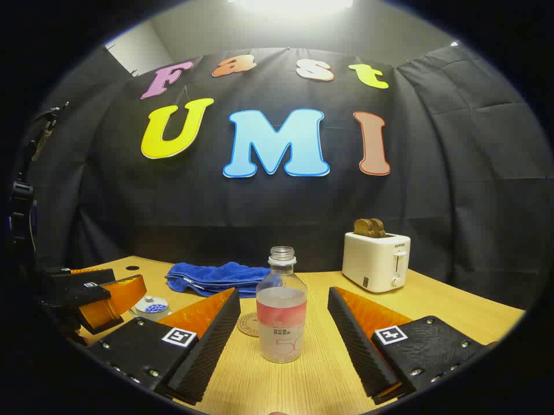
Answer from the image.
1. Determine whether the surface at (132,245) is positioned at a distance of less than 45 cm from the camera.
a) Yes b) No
b)
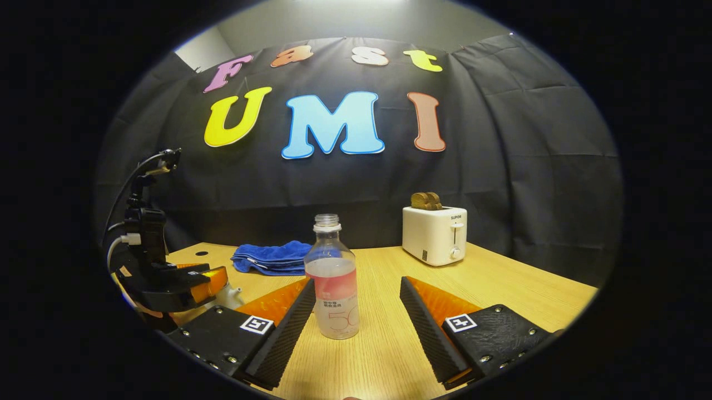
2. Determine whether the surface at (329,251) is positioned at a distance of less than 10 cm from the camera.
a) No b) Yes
a)
